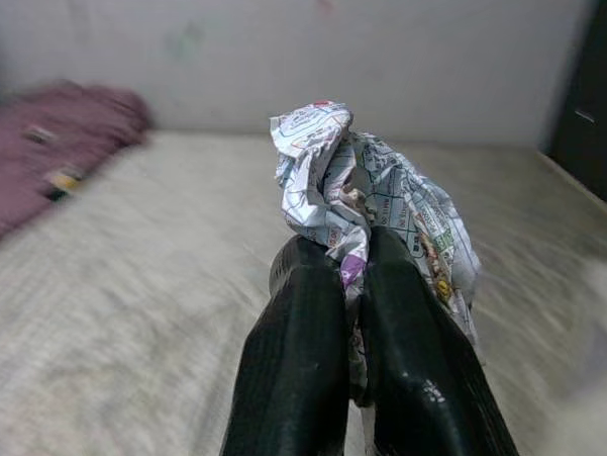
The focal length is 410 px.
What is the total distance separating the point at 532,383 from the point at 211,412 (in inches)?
16.13

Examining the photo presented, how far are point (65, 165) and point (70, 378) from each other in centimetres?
63.6

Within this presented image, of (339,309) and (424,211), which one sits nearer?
(339,309)

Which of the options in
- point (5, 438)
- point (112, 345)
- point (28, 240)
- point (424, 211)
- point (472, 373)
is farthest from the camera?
point (28, 240)

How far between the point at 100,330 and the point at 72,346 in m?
0.04

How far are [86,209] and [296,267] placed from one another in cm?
94.3

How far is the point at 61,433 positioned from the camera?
46.9cm

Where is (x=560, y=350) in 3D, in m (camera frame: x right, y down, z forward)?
(0.366, 0.174, 0.581)

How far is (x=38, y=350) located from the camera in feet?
1.87

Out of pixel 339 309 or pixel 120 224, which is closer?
pixel 339 309

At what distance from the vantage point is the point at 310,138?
0.10 m

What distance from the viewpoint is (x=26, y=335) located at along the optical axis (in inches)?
23.39

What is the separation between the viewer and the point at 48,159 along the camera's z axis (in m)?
1.01

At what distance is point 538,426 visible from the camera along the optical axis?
1.582 ft

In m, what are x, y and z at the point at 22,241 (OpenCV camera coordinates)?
(-0.540, 0.025, 0.795)

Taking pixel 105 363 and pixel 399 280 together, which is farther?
pixel 105 363

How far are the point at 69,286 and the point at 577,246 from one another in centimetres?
93.8

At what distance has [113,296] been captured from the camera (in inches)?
26.06

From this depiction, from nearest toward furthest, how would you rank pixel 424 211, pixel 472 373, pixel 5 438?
pixel 472 373 < pixel 424 211 < pixel 5 438

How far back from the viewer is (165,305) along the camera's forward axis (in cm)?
64.4

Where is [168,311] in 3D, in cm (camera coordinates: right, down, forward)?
(-20.7, 12.9, 63.1)

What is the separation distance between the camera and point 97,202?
0.91 meters

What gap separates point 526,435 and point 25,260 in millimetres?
822
